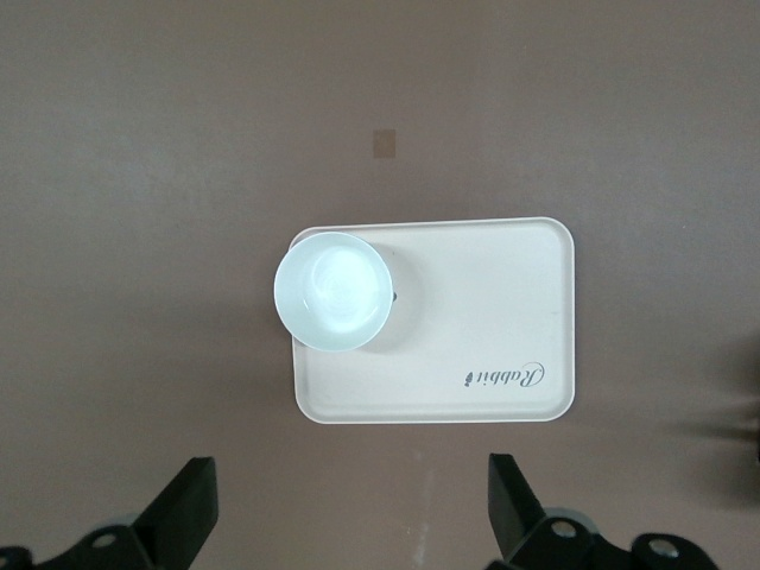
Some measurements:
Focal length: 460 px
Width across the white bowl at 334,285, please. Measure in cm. 11.7 centimetres
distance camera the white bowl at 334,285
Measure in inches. 19.4 inches
